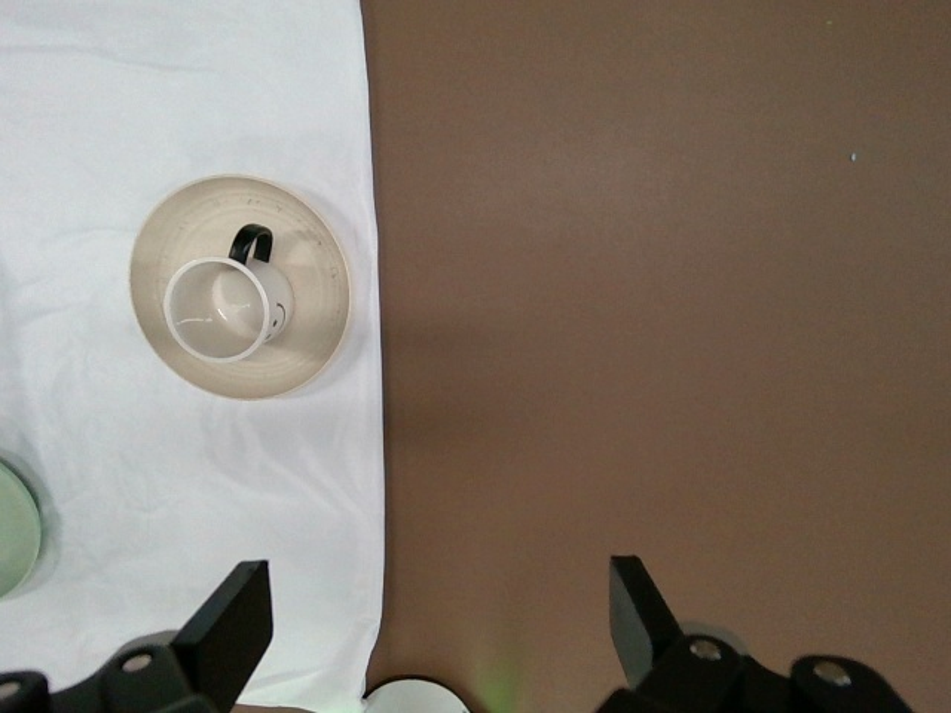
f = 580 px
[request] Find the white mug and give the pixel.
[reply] (226, 309)
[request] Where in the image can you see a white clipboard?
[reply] There isn't a white clipboard in this view.
